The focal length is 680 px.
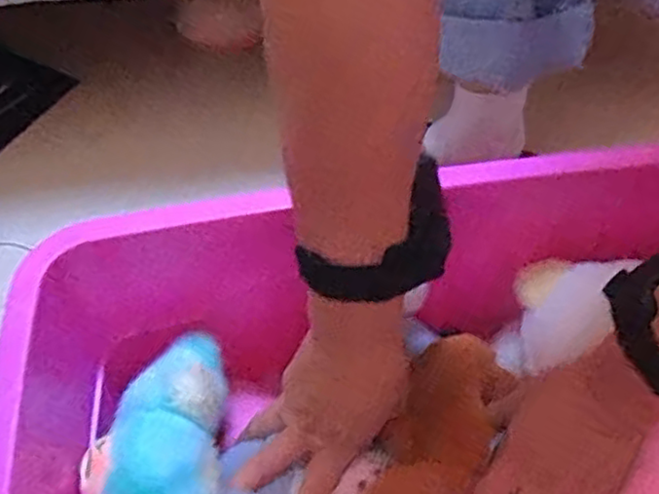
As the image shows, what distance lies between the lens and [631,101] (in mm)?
916

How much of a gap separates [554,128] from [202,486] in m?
0.748

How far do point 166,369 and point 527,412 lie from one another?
0.791ft

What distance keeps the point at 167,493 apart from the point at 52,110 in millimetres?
678

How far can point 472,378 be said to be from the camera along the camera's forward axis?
18.49 inches

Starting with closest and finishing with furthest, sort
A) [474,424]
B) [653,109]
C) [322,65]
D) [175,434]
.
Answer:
[322,65] < [175,434] < [474,424] < [653,109]

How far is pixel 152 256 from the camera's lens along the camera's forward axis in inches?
19.75

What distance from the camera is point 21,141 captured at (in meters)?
0.874

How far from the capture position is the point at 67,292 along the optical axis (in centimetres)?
46.5

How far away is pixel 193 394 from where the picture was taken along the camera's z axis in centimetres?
41.8

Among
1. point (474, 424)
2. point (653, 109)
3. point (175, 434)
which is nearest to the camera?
point (175, 434)

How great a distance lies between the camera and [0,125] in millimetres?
899

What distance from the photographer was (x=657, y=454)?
1.341 ft

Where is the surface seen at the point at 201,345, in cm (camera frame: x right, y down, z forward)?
(-8.8, 6.8, 45.8)

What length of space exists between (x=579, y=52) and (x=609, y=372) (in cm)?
36.3

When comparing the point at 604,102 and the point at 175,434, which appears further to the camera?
the point at 604,102

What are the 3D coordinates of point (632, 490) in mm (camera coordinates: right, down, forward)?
(187, 150, 405)

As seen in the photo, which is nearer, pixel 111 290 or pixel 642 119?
pixel 111 290

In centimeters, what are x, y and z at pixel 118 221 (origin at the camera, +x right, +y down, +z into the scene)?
(-13.1, -1.5, 42.4)

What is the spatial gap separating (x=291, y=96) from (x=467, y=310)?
26.3cm

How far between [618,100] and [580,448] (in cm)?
63.6

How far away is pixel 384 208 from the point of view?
0.348 metres
